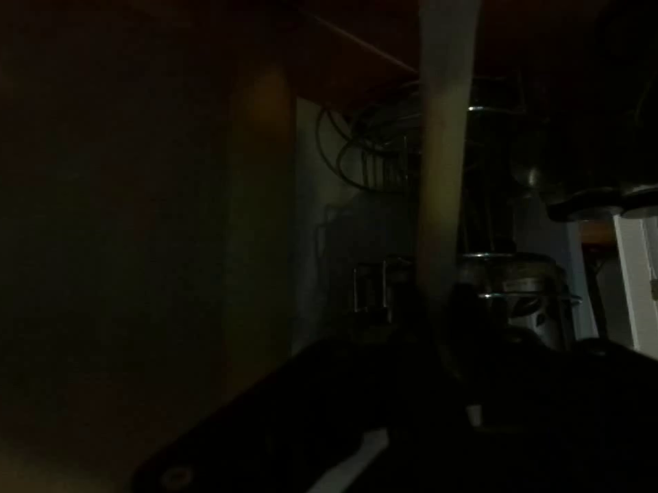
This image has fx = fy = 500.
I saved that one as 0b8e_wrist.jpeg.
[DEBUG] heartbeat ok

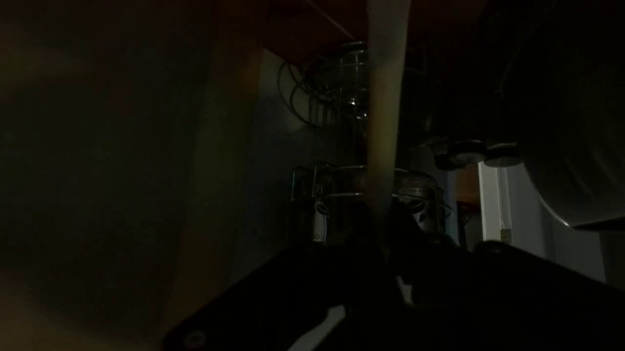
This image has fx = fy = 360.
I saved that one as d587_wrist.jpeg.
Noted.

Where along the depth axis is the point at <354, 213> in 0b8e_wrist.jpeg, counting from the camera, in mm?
446
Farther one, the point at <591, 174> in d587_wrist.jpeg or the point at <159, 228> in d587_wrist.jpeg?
point at <591, 174> in d587_wrist.jpeg
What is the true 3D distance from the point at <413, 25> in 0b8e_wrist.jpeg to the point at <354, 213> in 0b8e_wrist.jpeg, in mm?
174
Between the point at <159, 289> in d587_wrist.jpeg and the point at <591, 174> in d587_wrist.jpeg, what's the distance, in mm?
313
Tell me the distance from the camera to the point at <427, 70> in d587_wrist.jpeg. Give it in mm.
395
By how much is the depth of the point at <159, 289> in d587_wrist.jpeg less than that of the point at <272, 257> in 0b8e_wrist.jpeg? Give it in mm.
55
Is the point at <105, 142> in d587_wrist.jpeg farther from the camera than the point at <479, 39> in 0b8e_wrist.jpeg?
No
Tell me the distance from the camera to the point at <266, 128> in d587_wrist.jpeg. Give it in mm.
403
